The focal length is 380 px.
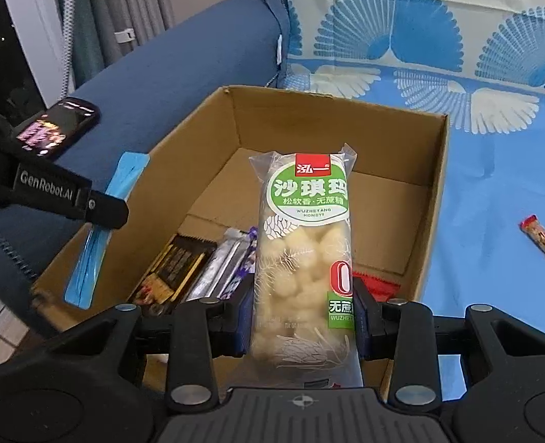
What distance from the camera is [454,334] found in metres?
0.09

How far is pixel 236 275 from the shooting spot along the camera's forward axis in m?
0.36

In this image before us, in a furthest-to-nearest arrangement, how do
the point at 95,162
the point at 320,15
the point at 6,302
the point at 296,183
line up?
the point at 320,15 → the point at 95,162 → the point at 6,302 → the point at 296,183

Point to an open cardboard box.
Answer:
[436,179]

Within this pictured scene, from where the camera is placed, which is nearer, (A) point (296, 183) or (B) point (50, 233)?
(A) point (296, 183)

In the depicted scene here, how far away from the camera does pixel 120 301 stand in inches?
14.67

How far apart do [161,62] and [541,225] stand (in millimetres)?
549

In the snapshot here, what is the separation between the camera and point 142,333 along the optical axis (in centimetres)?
8.9

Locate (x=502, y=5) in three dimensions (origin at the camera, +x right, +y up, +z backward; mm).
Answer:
(374, 353, -471)

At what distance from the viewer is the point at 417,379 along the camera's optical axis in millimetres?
62

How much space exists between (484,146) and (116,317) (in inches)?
22.03

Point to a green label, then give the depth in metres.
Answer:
(308, 199), 0.149 metres

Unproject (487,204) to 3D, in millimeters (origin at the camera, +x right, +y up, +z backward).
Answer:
(271, 18, -430)

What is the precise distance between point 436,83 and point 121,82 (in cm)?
51.6

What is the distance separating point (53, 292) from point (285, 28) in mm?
593

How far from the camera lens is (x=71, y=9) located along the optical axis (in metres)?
0.64

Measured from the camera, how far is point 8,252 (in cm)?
29.7

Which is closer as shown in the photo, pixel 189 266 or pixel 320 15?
pixel 189 266

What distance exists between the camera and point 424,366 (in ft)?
0.21
